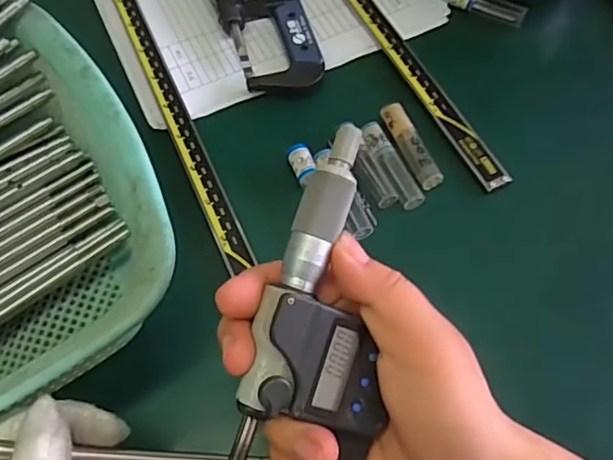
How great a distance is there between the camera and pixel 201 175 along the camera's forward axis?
1.099ft

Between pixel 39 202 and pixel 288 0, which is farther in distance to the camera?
pixel 288 0

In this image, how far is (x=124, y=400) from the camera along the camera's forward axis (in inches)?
11.45

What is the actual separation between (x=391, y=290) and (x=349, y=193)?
3.9 centimetres

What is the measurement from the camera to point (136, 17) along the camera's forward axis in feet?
1.28

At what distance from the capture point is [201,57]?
0.38 metres

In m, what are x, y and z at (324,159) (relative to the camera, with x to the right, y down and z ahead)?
(0.010, -0.041, 0.337)

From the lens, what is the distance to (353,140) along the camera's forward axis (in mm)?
216

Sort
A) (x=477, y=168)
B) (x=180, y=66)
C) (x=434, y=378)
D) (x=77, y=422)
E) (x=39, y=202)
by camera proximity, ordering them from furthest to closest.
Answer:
(x=180, y=66) → (x=477, y=168) → (x=39, y=202) → (x=77, y=422) → (x=434, y=378)

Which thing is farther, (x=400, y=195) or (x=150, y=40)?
(x=150, y=40)

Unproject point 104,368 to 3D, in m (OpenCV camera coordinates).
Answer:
(-0.107, 0.073, 0.290)

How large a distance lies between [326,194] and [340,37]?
0.685ft

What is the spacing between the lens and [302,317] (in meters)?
0.20

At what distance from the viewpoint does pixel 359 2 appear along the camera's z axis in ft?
1.29

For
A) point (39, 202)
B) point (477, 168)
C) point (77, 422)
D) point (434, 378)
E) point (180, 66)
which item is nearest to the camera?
point (434, 378)

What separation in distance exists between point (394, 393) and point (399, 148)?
7.06 inches

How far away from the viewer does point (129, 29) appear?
38.4cm

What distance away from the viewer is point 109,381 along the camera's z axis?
0.951 feet

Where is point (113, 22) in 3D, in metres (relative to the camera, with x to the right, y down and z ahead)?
(-0.135, -0.144, 0.394)

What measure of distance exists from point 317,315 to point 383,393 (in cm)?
3.7

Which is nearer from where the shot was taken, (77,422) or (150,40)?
(77,422)

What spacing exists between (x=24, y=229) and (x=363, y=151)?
0.20 m
